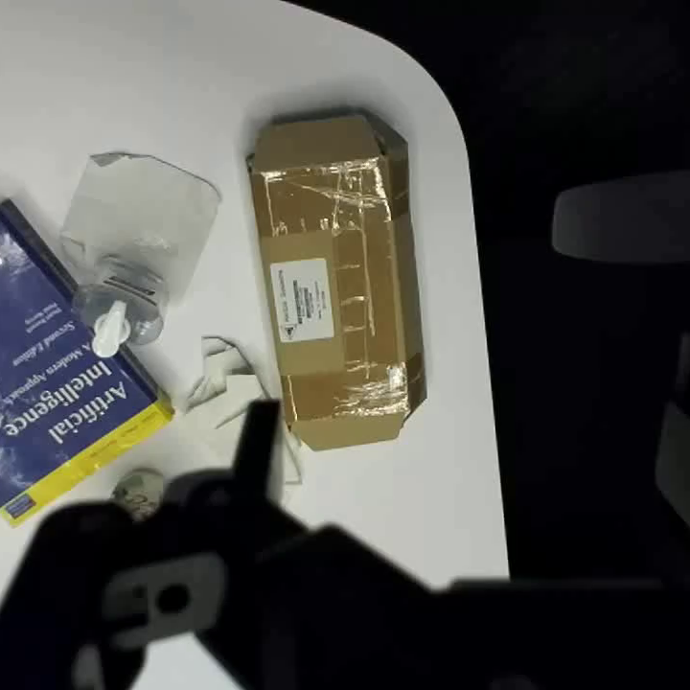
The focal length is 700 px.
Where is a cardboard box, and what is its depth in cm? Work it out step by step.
Pixel: (342, 277)
Edge pixels: (267, 288), (416, 266)
Apparent size = √((416 − 267)² + (288 − 266)²) = 151 px
Actual size ≈ 14.7 cm
Depth = focal length × actual size / apparent size = 700 × 14.7 / 151 = 68.1 cm
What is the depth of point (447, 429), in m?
0.777
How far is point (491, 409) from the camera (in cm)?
77.7
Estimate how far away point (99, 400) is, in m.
0.652
